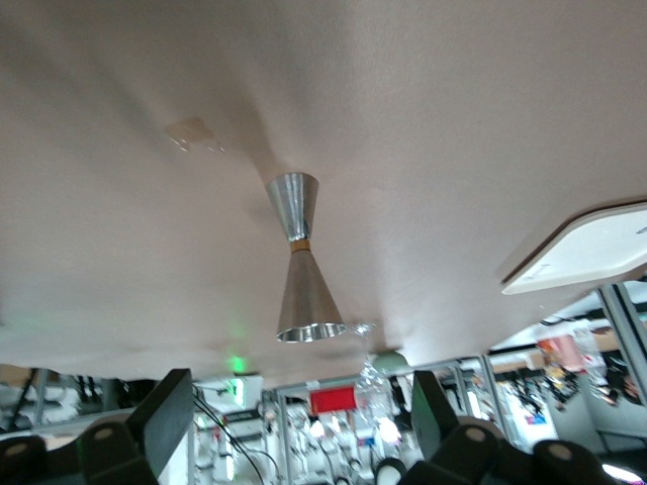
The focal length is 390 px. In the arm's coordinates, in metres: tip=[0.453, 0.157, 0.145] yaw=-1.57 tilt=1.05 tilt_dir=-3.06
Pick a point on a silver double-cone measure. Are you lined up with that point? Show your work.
Silver double-cone measure: at (310, 317)
Where the gripper would land if lowered vertically: (265, 113)
Offset right in the image ≈ 0.008 m
Offset up in the image ≈ -0.062 m
Image right, in the arm's axes = (cos(yaw), sin(yaw)) = (cos(-1.57), sin(-1.57)) = (0.001, -1.000)
Image up, in the arm's axes = (-sin(yaw), cos(yaw)) = (1.000, 0.001)
Move = offset right × image right + offset up × image up = 0.008 × (0.001, -1.000) + (-0.062) × (1.000, 0.001) = (-0.062, -0.008) m
New position = tip + move = (0.453, 0.157) + (-0.062, -0.008) = (0.391, 0.149) m
Distance to move = √((-0.062)² + (-0.008)²) = 0.063 m
Lined up (within 0.02 m)? 0.063 ≥ 0.02, so no
